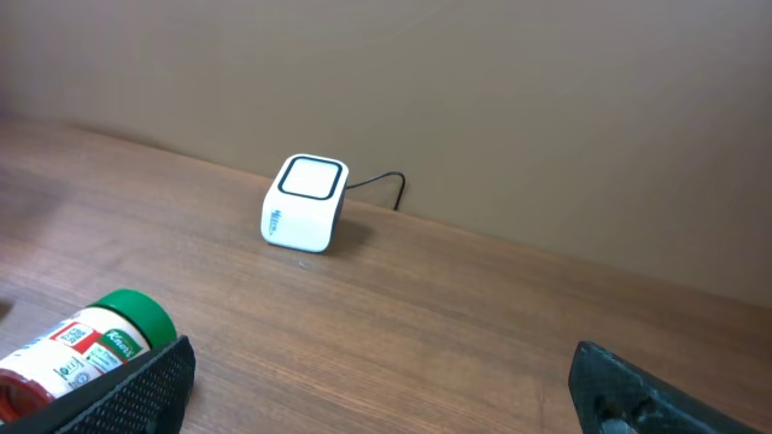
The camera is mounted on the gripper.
### If an ultrasonic sensor beside the lens pinged both, which echo would return first: the green lid seen at column 127, row 301 or the white barcode scanner seen at column 304, row 198?
A: the green lid
B: the white barcode scanner
A

### Which way should a wrist camera swing, left or right, to re-center its view from the jar seen at column 113, row 330 to the white barcode scanner seen at column 304, row 198?
A: right
B: left
A

### In a camera frame with z pointing forward, is the z-offset from the green lid seen at column 127, row 301 to the white barcode scanner seen at column 304, row 198 negative or positive?
A: positive
B: negative
A

### To get the jar seen at column 113, row 330 out of the picture by the longest sideways route, do I slide it left or right?
A: right
B: left
A

### With y measured downward from the top of the image, whose center has the lower y number, the jar seen at column 113, row 330 or the white barcode scanner seen at column 304, row 198?
A: the jar
B: the white barcode scanner
B

### If the green lid seen at column 127, row 301 and the white barcode scanner seen at column 304, row 198 exchange spots in this image, where does the white barcode scanner seen at column 304, row 198 sit relative to the green lid seen at column 127, row 301, left or right?
A: right
B: left
B

